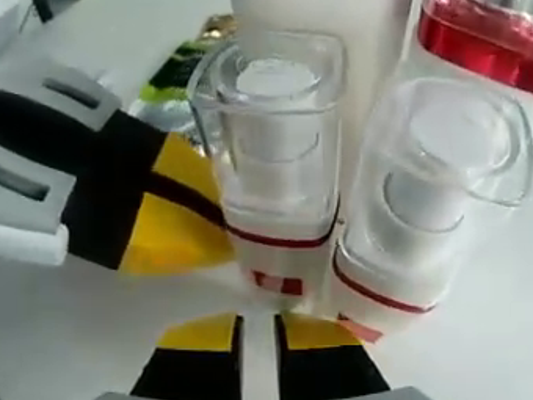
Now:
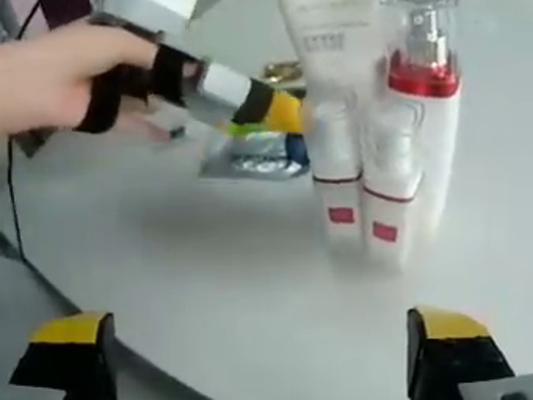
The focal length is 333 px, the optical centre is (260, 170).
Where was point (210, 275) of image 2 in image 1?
[84, 315]
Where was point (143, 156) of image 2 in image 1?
hidden
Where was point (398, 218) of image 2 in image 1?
[394, 325]
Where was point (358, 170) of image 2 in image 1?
[326, 224]
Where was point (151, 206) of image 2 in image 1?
hidden
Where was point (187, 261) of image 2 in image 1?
[58, 287]
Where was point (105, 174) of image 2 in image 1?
out of view
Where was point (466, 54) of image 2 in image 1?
hidden
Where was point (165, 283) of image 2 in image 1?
[31, 314]
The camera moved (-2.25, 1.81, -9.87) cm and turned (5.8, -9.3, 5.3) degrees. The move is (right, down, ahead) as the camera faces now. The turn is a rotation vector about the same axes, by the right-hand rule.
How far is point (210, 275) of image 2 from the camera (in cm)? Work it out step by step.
In image 1: (84, 315)
Lens distortion: too large to triangulate
Estimated depth: about 25.0 cm
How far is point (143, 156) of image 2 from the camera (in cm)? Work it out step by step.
In image 1: hidden, so can't triangulate
Estimated depth: about 40.5 cm
